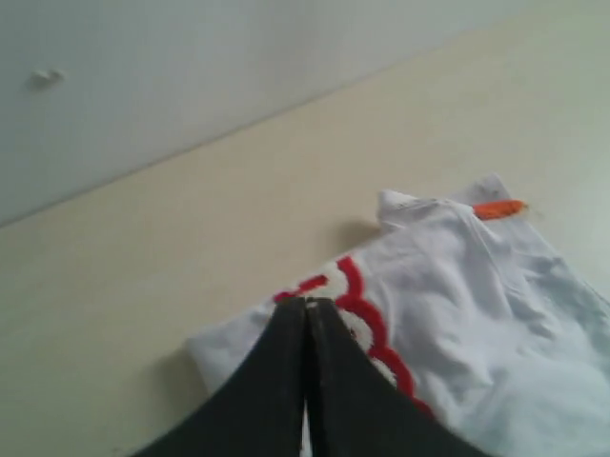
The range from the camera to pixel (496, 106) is 567 mm.
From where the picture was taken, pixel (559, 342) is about 367 mm away.
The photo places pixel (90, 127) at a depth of 416 mm.
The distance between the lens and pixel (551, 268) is 411 mm.
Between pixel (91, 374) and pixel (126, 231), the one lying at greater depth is pixel (126, 231).
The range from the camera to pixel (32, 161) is 408 mm.
